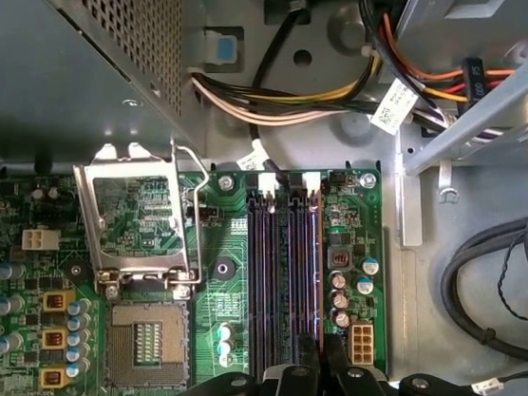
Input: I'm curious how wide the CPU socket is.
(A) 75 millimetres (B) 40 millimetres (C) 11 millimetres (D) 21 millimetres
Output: B
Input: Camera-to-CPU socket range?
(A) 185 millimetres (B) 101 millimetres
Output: A
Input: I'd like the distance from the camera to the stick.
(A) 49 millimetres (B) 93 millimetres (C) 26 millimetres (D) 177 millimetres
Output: D
